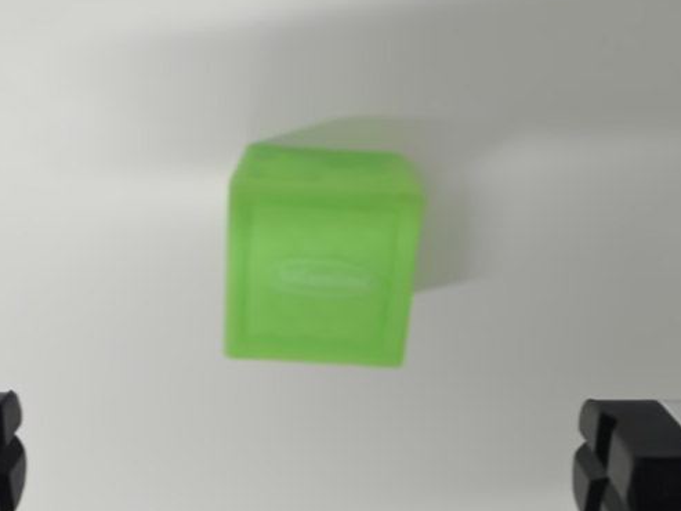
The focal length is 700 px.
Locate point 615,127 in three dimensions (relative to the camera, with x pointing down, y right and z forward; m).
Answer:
(-0.043, 0.093, 0.240)

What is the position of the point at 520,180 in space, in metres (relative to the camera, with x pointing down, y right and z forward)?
(-0.026, 0.062, 0.245)

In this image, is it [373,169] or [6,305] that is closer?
[373,169]

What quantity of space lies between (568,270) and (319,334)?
0.104 meters

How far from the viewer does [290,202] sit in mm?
190

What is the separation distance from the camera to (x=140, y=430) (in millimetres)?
271

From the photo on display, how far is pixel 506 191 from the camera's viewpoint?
246mm

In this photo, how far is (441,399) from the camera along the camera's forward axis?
0.889ft

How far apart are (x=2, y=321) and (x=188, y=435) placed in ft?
0.268

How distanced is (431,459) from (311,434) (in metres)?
0.048

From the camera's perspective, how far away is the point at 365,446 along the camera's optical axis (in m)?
0.277

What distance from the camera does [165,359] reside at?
262 mm

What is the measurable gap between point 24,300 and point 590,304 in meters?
0.206

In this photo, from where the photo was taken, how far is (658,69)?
234 mm

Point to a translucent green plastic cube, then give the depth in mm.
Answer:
[321,258], 195 mm

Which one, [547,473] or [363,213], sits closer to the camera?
[363,213]

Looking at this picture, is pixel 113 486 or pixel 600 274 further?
pixel 113 486

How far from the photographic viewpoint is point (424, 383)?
26.9cm
